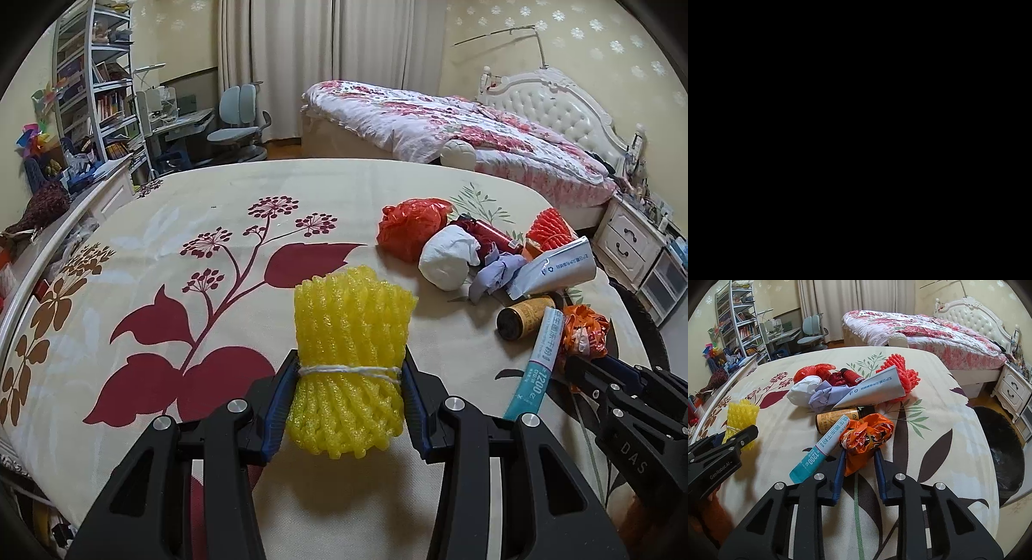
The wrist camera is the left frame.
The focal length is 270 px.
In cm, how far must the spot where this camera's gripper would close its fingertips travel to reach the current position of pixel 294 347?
3.9

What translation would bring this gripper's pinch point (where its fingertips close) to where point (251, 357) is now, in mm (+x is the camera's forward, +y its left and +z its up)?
(19, 57, -6)

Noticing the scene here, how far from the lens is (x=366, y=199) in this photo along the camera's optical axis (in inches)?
11.39

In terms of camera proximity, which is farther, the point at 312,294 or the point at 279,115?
the point at 279,115

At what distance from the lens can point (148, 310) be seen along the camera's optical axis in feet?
0.555

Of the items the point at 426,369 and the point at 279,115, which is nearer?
the point at 426,369

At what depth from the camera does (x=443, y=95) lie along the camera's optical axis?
2.475 m

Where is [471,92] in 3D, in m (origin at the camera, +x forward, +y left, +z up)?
(2.213, -1.491, 2.323)

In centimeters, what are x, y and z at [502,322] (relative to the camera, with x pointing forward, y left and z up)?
(16.0, -10.9, -2.3)

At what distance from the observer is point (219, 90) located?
1.812 meters

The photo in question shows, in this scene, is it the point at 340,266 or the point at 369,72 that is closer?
the point at 340,266

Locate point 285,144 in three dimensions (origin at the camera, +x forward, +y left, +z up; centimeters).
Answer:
(248.3, 64.2, 155.2)

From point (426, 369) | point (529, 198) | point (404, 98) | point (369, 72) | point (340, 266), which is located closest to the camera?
point (426, 369)

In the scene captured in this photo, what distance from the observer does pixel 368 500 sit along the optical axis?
95 millimetres

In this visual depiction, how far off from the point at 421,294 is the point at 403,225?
5.4 centimetres

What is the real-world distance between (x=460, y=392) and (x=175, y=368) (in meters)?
0.176

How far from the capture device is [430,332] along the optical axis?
0.541 feet

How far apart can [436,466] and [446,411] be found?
0.064 metres

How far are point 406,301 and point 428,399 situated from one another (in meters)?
0.041

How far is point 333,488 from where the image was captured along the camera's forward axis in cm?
9.9

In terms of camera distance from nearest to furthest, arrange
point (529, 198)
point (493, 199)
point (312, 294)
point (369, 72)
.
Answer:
point (312, 294), point (493, 199), point (529, 198), point (369, 72)

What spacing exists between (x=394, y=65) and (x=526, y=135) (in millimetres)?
1990

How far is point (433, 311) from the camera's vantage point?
0.178 meters

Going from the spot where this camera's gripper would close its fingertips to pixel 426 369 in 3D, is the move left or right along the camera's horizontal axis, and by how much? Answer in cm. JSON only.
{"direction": "right", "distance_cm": 4.8}

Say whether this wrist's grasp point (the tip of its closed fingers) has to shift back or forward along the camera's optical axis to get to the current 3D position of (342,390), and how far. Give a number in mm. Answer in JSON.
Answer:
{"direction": "back", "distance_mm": 42}

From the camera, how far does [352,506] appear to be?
9.3cm

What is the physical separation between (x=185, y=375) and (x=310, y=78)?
2.910 meters
